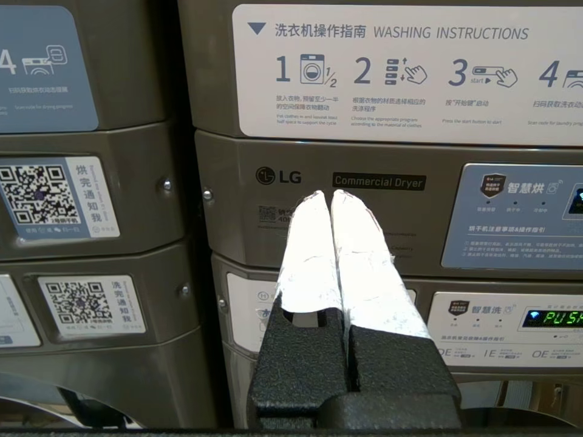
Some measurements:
Q1. How far away from the viewer does the spot at (453, 242) sit in mm? Tell me briefly.
A1. Relative to the camera, the spot at (453, 242) sits at a depth of 355mm.

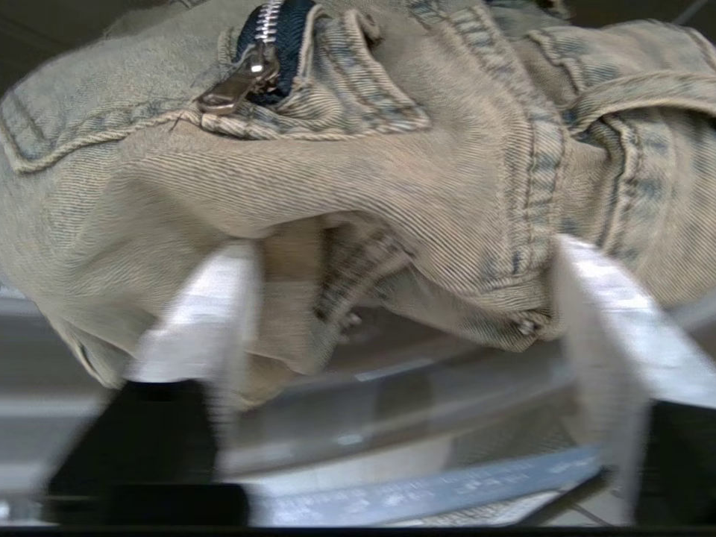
Q2. How far away from the viewer does the spot at (180, 42) sit in mm? Tell me briefly.
A2. Relative to the camera, the spot at (180, 42) sits at a depth of 117mm.

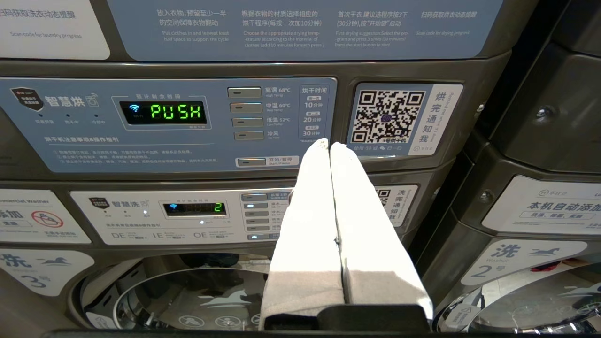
Q3. How far away from the viewer does the spot at (156, 141) sit in mm? Tell me briefly.
A3. Relative to the camera, the spot at (156, 141) sits at a depth of 287mm.

